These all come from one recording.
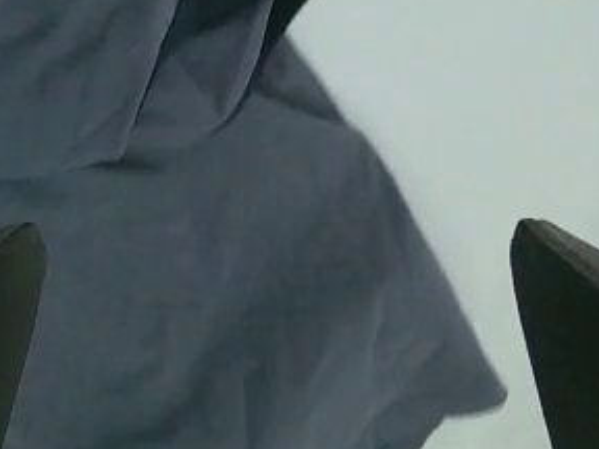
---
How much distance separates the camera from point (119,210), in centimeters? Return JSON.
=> {"value_cm": 34.7}
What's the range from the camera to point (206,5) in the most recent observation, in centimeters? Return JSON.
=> {"value_cm": 34.4}
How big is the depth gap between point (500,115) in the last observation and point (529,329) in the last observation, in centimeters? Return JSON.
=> {"value_cm": 37.6}
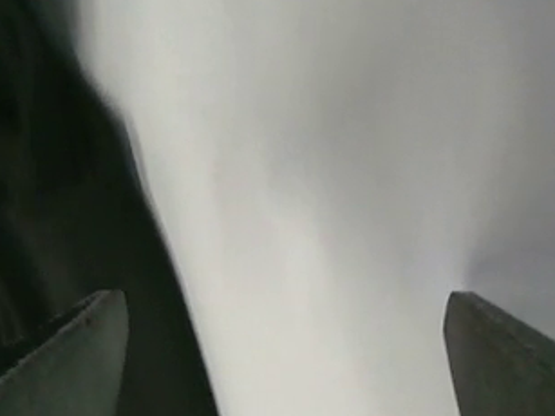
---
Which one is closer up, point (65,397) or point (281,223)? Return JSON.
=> {"value": "point (65,397)"}
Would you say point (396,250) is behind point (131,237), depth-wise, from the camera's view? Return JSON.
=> {"value": false}
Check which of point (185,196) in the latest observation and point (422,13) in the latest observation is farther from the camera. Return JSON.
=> {"value": "point (185,196) in the latest observation"}
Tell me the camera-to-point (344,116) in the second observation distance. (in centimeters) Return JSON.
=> {"value_cm": 16.4}
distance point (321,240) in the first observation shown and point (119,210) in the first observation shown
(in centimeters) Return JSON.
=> {"value_cm": 12.2}
